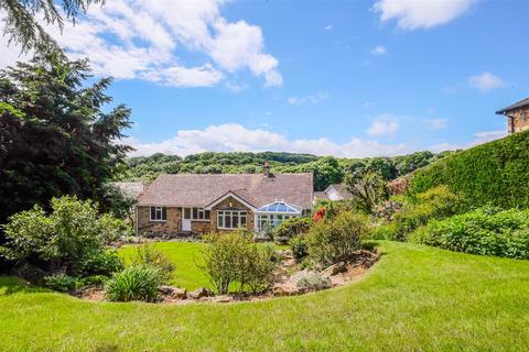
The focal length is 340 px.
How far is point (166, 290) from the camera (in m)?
8.062
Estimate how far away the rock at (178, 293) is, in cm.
791.4
